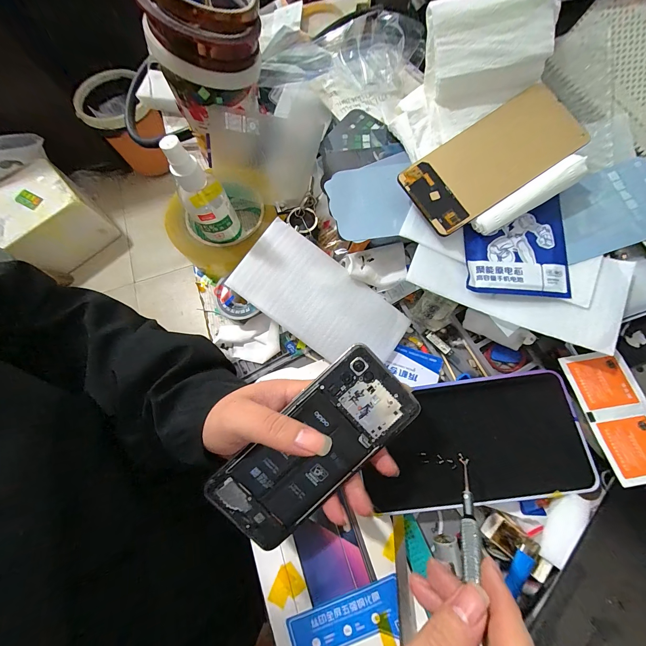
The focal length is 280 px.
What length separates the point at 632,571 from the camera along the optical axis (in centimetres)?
20.1

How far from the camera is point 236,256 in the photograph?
0.29 m

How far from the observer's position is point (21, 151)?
39.79 inches

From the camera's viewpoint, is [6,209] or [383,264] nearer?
[383,264]

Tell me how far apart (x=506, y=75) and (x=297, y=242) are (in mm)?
230

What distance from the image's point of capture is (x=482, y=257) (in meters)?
0.25

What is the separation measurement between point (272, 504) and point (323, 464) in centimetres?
4.7

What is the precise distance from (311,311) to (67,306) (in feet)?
0.72

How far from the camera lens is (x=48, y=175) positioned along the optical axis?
99.1cm

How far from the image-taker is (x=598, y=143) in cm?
25.8

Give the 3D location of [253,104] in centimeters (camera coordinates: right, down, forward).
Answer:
(-7.4, -23.2, 30.1)

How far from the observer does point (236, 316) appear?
0.28m

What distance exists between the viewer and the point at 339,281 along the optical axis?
279 millimetres

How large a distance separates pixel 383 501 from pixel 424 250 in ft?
0.71

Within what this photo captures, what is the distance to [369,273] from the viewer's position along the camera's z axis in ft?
0.91

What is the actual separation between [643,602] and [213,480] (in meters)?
0.31

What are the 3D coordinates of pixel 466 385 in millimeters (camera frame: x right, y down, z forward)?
(129, 56, 254)

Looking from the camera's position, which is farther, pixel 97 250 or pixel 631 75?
pixel 97 250

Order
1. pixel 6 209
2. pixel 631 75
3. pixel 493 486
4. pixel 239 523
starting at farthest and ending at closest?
pixel 6 209, pixel 631 75, pixel 493 486, pixel 239 523

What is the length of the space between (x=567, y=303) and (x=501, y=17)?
0.794 ft

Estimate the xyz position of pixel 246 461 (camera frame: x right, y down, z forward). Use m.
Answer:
(-0.055, 0.099, 0.203)

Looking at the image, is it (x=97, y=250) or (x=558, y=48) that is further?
(x=97, y=250)

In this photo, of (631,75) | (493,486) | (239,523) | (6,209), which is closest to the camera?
(239,523)
